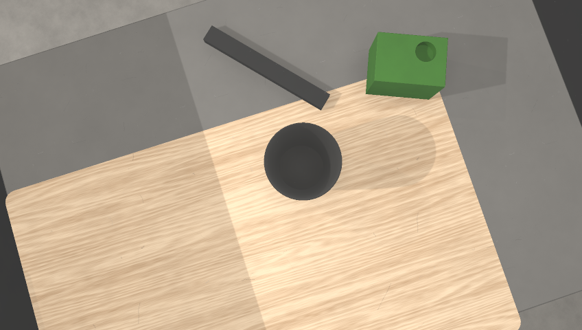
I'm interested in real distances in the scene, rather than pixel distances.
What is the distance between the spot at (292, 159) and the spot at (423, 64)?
about 0.20 m
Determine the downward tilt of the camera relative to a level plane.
about 85 deg
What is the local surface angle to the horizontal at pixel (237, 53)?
about 0 deg
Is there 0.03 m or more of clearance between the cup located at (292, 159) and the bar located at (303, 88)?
yes
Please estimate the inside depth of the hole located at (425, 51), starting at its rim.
about 0.01 m
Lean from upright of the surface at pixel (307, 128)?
about 7 deg
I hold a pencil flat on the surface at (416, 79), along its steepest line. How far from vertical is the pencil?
about 90 deg
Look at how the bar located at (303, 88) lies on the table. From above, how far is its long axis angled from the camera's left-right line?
about 31 deg
